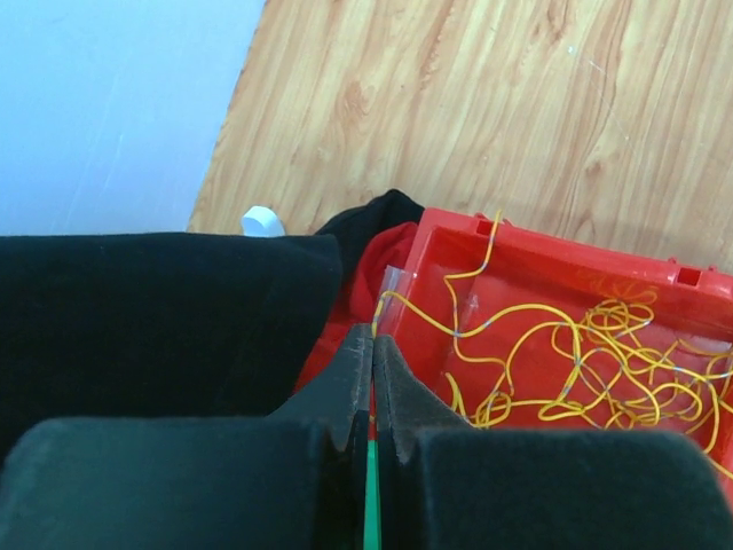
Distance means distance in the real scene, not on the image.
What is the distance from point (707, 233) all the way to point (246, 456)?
296 mm

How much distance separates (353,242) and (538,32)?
189 millimetres

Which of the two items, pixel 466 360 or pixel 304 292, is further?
pixel 466 360

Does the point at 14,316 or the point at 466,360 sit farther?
the point at 466,360

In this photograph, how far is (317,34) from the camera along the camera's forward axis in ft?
1.40

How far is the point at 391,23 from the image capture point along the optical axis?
1.274 feet

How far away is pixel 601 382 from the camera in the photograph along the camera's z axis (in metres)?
0.27

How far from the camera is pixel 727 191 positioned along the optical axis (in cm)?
25.6

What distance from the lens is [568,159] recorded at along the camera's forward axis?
30.1 centimetres

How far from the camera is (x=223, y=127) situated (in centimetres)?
46.8

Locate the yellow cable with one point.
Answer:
(628, 332)

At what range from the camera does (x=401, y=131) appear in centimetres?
36.6

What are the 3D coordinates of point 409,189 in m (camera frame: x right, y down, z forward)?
(0.031, -0.061, 0.355)

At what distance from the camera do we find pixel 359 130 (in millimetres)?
387

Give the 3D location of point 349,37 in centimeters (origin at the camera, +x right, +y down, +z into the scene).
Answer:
(-1.3, -19.5, 40.7)

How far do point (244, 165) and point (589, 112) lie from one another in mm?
285

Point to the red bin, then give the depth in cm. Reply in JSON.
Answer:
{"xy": [592, 256], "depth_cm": 21.4}

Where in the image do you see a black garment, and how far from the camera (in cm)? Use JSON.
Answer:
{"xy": [111, 311], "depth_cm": 10.8}

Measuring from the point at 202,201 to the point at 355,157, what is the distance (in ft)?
0.55

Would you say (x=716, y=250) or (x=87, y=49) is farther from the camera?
(x=87, y=49)
